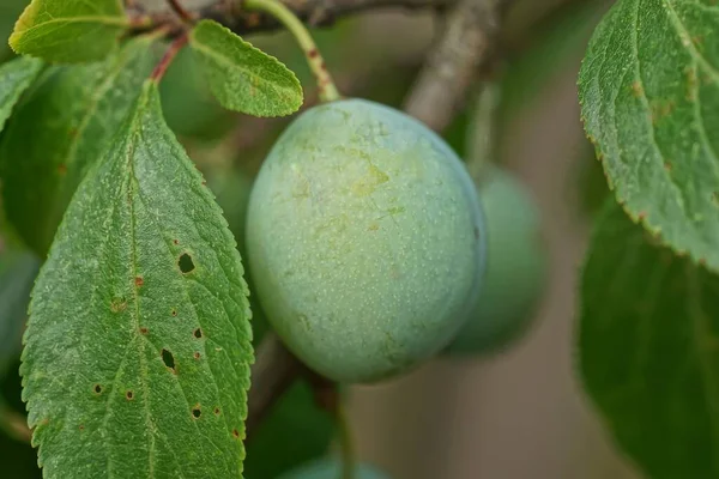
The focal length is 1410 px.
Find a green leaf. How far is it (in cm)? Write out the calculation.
Pixel: (245, 73)
Edge pixels: (192, 32), (294, 111)
Size in the image = √((294 - 192)² + (111 - 32)²) = 129 px
Actual size ≈ 1.7 cm
Distance = focal length · actual size / size in the image = 1410 · 1.7 / 129 = 18.6 cm
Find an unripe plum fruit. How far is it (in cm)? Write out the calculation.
Pixel: (364, 241)
Edge pixels: (350, 99), (379, 380)
Size in the image = √((379 - 350)² + (380 - 99)²) = 282 px
Actual size ≈ 3.7 cm
Distance = focal length · actual size / size in the image = 1410 · 3.7 / 282 = 18.5 cm
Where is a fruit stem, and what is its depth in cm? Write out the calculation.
Pixel: (483, 131)
Edge pixels: (476, 181), (490, 82)
Size in the image = √((490 - 476)² + (181 - 82)²) = 100 px
Actual size ≈ 1.9 cm
Distance = focal length · actual size / size in the image = 1410 · 1.9 / 100 = 26.8 cm
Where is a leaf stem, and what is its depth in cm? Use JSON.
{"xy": [168, 58], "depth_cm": 19.7}
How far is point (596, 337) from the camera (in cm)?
25.1
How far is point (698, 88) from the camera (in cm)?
16.5
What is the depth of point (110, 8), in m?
0.198
